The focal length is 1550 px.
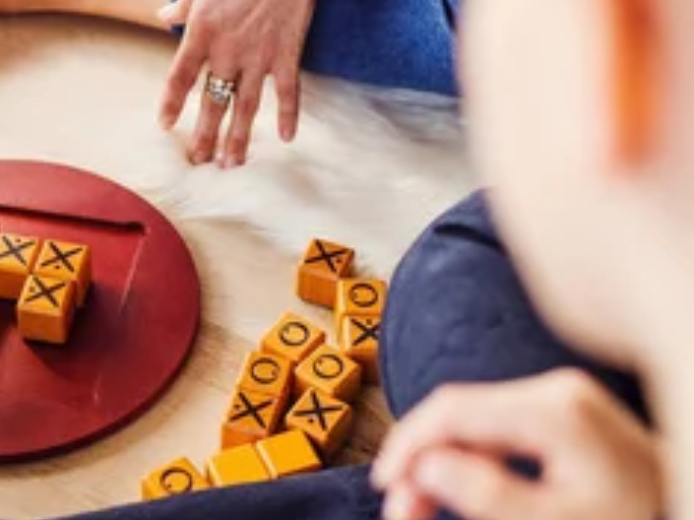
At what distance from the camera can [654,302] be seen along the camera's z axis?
1.36ft

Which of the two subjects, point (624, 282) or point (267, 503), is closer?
point (624, 282)

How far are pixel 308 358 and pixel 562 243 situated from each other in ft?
2.25

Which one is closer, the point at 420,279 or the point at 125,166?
the point at 420,279

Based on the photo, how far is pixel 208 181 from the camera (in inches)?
50.1

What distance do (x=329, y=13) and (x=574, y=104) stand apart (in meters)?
0.93

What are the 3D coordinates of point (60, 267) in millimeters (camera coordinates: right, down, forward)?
(-205, 5, 1098)

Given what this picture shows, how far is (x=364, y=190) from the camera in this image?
4.23 feet

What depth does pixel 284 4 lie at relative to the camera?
1188mm

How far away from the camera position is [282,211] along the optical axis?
126 cm

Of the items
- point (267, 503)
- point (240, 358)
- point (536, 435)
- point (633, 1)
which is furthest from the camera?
point (240, 358)

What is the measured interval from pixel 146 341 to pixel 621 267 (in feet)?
2.43

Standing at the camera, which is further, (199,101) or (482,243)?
(199,101)

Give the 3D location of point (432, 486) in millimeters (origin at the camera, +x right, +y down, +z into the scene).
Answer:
(31, 83, 577)

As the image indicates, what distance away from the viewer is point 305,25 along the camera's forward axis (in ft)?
4.01

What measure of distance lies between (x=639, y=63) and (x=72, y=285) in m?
0.75

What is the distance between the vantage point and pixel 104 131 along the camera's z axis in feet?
4.29

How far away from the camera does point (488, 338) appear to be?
2.97ft

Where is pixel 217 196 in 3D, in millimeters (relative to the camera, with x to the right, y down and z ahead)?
(-106, -52, 1263)

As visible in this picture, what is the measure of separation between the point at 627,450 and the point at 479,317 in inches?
11.9

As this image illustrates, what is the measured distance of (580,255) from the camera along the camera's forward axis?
1.42ft

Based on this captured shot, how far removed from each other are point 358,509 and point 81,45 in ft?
1.94

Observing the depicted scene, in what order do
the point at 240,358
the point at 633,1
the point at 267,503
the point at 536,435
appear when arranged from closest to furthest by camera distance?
the point at 633,1
the point at 536,435
the point at 267,503
the point at 240,358
